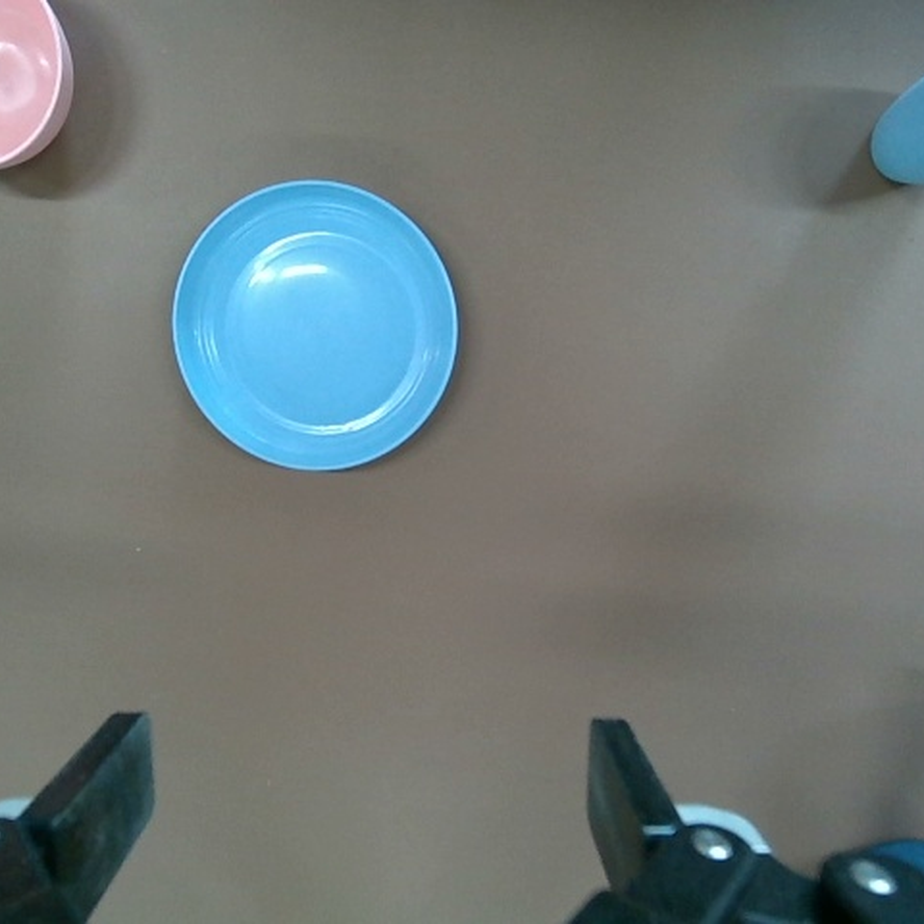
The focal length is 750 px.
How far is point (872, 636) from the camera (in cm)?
57.5
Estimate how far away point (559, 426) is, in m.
0.551
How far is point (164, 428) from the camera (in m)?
0.558
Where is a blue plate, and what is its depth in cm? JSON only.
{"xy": [312, 303], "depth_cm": 53.5}
